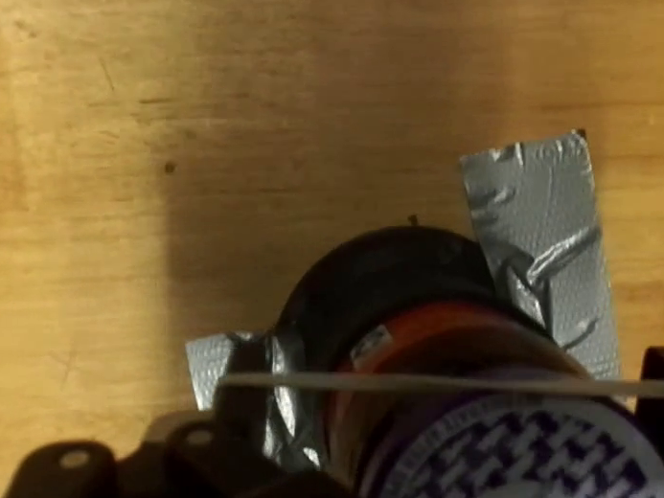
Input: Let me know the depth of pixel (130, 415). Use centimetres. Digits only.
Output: 27.0
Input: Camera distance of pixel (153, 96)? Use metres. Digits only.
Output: 0.256
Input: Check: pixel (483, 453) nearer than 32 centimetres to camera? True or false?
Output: True
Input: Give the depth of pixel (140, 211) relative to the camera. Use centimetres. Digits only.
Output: 26.1
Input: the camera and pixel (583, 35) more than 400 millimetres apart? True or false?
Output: False
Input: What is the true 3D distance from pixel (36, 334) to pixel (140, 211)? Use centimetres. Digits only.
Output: 6.2
